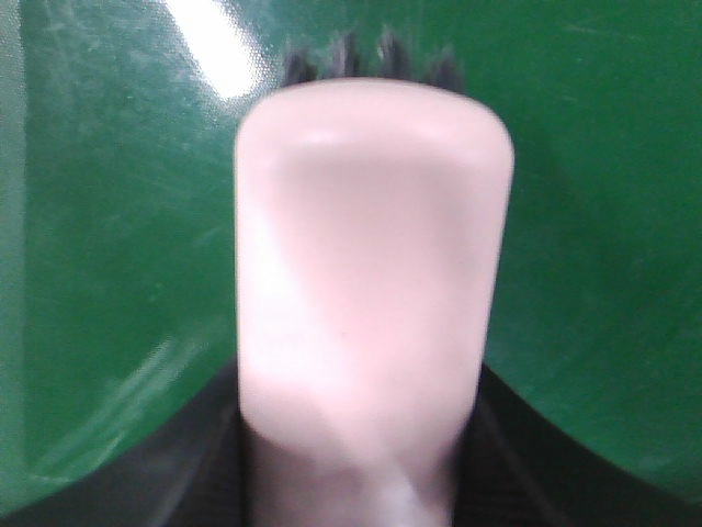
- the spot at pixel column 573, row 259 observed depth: 8.2 in
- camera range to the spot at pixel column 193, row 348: 9.1 in
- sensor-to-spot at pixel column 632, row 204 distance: 7.9 in
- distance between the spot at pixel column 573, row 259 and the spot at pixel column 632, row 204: 1.1 in
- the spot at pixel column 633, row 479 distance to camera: 2.9 in
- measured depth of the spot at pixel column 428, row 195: 3.0 in
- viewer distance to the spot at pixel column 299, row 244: 3.1 in
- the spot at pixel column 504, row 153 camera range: 3.2 in
